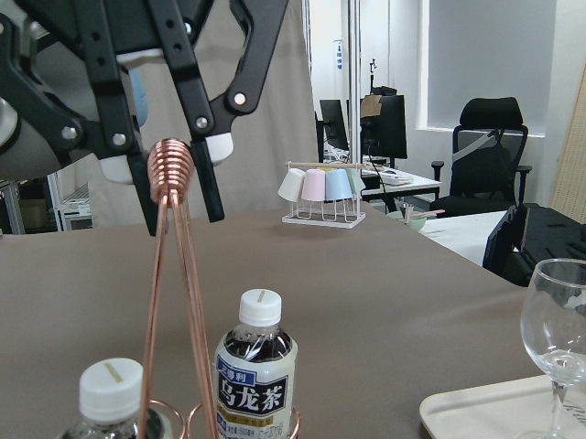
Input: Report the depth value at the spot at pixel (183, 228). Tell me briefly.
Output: 171 mm.
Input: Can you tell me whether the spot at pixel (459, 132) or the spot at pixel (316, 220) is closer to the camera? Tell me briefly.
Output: It's the spot at pixel (316, 220).
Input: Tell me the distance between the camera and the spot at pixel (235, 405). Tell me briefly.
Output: 304 mm.
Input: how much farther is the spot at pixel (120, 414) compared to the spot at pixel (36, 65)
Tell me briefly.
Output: Roughly 32 mm farther from the camera.
